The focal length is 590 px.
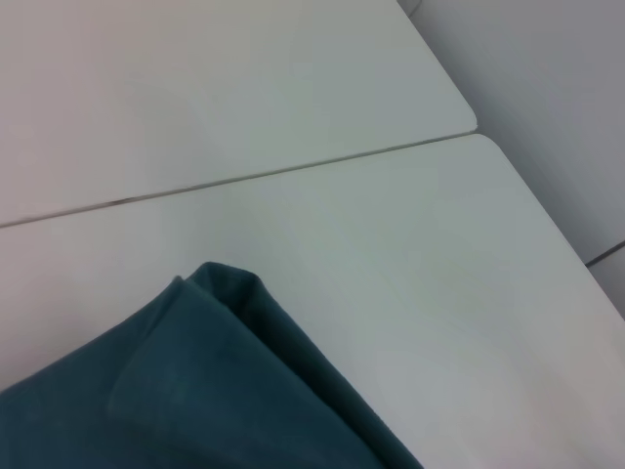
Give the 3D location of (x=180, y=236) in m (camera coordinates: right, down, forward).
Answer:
(-0.089, -0.001, 0.420)

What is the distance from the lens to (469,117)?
704 millimetres

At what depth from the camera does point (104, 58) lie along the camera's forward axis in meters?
0.47

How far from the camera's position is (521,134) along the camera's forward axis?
0.70 metres

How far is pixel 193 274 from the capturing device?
0.40 m

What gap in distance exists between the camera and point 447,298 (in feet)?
1.71

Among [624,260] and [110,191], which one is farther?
[624,260]

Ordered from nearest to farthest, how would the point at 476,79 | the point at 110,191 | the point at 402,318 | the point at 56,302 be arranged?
the point at 56,302, the point at 110,191, the point at 402,318, the point at 476,79

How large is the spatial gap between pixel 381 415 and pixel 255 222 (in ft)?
0.56

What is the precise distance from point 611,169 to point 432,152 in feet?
0.64

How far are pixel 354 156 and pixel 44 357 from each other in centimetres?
33.2

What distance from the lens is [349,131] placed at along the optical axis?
1.891 ft

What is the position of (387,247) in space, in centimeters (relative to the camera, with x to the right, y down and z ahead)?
(7.1, 0.8, 51.9)

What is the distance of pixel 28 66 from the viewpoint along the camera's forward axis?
432 mm

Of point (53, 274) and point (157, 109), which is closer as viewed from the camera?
point (53, 274)

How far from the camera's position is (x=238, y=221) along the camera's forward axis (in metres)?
0.45

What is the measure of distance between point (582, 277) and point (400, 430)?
1.077 feet

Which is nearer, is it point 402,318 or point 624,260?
point 402,318

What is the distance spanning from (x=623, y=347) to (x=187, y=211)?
46.7 cm

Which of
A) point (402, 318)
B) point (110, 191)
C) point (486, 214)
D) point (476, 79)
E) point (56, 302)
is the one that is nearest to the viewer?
point (56, 302)

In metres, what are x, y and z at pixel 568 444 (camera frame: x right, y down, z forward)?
(0.220, 0.172, 0.503)

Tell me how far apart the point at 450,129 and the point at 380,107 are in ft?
0.32

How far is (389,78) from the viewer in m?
0.66
